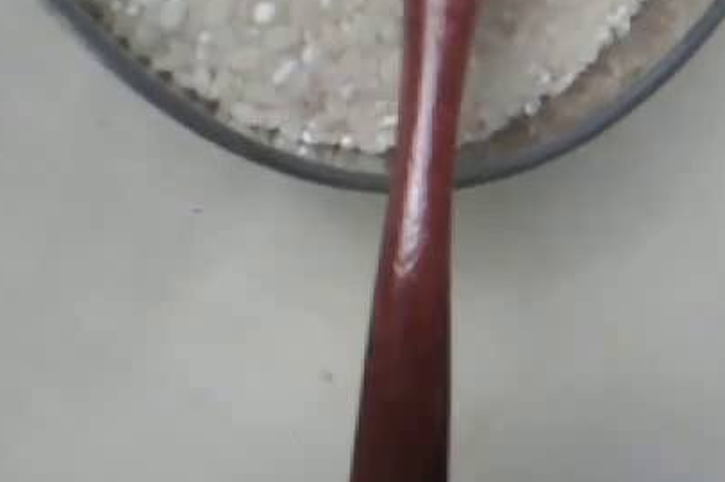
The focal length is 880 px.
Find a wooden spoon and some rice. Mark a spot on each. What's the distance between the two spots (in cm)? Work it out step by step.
Wooden spoon: at (408, 370), depth ~ 10.8 cm
Rice: at (281, 31), depth ~ 12.5 cm
Offset in the image plane ~ 5.1 cm
Depth offset = 12.5 - 10.8 = 1.7 cm
Straight-line distance = sqrt(offset in the image plane**2 + depth offset**2) = sqrt(5.1**2 + 1.7**2) = 5.4 cm
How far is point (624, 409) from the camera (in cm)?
28.8
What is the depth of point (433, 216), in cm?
11.0
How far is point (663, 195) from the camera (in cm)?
25.5
